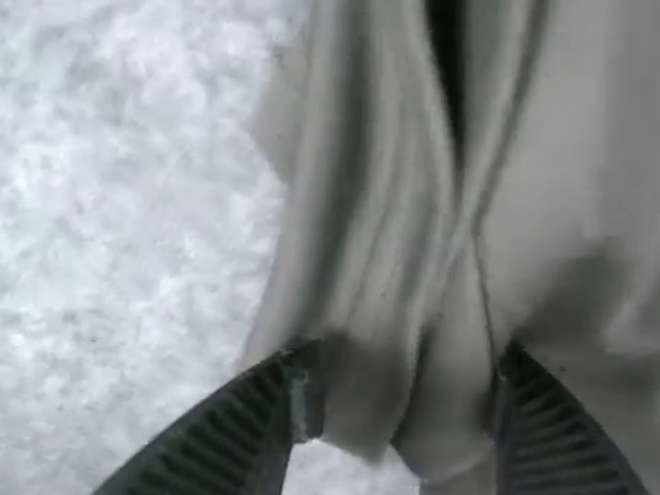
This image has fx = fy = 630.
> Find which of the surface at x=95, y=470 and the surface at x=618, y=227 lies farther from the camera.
the surface at x=95, y=470
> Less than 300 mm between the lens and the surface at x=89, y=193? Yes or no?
yes
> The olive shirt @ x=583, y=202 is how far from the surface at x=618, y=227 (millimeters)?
about 9 mm
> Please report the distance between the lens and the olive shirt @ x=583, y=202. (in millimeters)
about 117 mm
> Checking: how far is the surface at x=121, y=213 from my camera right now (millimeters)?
about 126 mm
